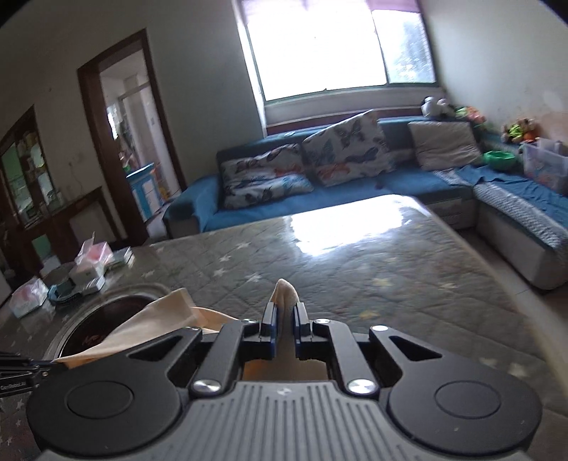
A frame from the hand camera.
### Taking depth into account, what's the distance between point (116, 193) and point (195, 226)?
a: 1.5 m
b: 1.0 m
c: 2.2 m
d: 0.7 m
a

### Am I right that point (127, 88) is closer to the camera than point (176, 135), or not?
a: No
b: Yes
a

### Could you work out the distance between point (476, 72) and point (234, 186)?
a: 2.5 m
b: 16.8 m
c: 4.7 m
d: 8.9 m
a

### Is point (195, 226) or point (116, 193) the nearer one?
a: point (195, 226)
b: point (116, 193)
a

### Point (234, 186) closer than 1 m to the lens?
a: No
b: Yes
a

